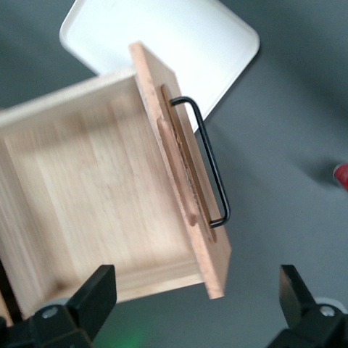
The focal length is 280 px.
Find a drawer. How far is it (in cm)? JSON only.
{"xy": [85, 196], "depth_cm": 44.1}
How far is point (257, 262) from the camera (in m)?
0.626
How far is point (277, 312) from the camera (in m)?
0.635
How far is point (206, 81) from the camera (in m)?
0.585
